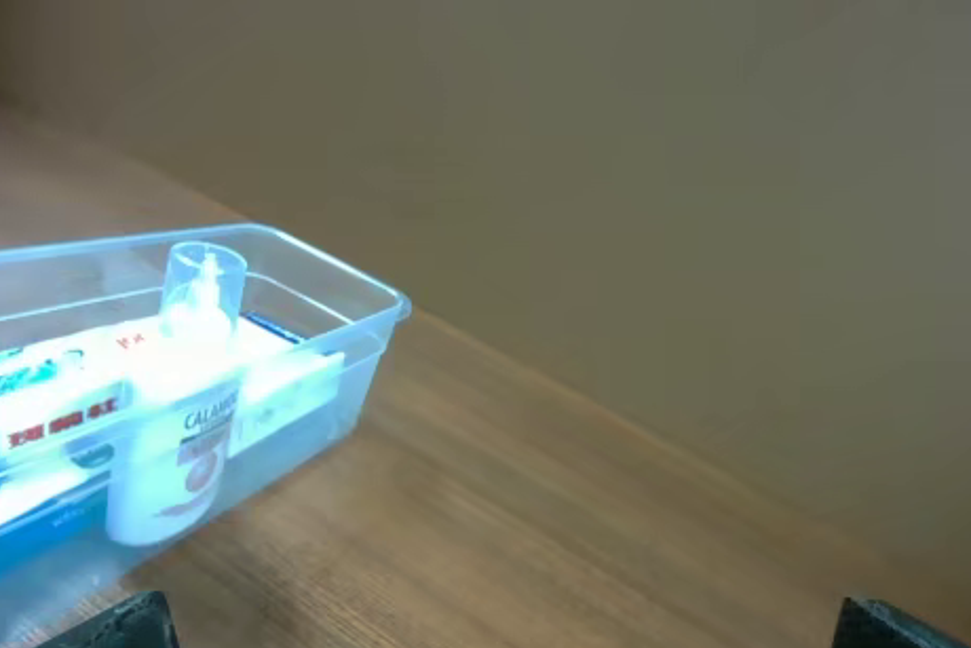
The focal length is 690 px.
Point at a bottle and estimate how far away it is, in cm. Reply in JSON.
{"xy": [184, 376], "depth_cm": 29.9}
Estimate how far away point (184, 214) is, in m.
0.699
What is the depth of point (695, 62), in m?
0.528
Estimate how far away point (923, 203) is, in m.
0.497
